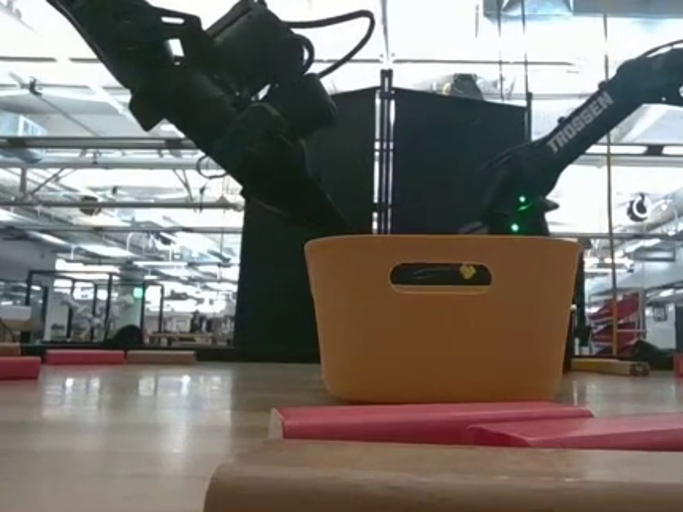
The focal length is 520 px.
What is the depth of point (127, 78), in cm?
44.9
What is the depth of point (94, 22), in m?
0.414
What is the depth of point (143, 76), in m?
0.447
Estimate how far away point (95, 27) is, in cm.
41.4
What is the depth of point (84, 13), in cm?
41.3
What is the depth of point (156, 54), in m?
0.429
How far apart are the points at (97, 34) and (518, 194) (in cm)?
47.1
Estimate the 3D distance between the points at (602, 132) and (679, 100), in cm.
8.5
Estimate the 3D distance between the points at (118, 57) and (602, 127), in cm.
50.6
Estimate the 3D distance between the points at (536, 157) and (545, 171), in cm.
2.3
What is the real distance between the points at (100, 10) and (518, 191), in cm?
47.1
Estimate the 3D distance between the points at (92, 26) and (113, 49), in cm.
2.4
